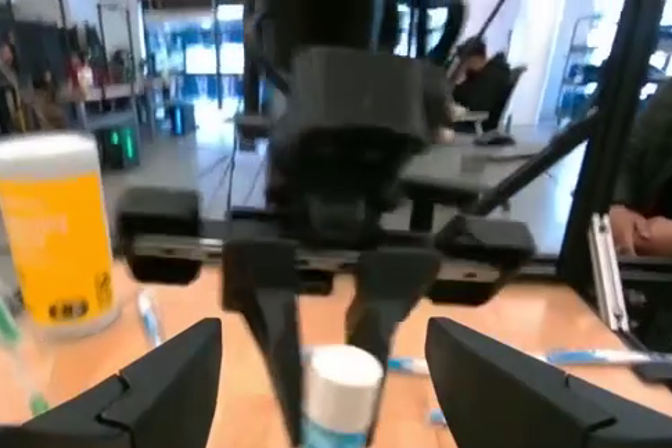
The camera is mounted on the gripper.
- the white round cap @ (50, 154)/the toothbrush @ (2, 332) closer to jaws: The toothbrush.
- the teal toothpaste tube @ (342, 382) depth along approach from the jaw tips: 0.7 inches.
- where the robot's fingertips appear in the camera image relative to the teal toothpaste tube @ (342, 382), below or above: Above.
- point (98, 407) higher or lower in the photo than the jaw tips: Lower.
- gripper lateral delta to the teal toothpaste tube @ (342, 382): Right: 0.3 inches.
